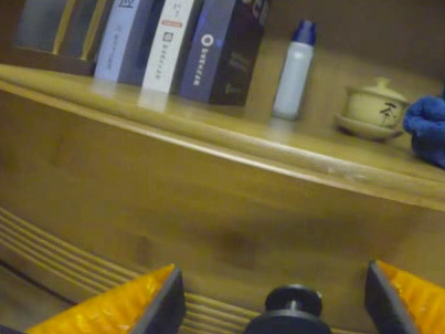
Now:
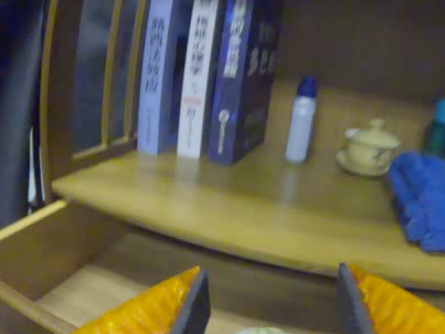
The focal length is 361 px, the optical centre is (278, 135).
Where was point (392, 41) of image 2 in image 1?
[395, 6]
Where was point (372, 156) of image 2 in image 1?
[380, 110]
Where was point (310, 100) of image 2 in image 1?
[307, 46]
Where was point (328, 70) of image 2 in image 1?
[323, 31]
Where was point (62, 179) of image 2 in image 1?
out of view
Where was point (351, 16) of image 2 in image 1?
out of view
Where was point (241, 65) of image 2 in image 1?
out of view
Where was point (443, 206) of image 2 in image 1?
out of view
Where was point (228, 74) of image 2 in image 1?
out of view
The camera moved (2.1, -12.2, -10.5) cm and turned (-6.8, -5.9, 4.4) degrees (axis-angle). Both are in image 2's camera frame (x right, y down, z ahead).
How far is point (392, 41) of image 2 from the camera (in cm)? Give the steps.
In image 1: (395, 6)
Lens distortion: too large to triangulate
Estimated depth ≈ 55.9 cm
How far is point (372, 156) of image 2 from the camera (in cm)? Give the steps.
In image 1: (380, 110)
Lens distortion: too large to triangulate
Estimated depth ≈ 49.0 cm
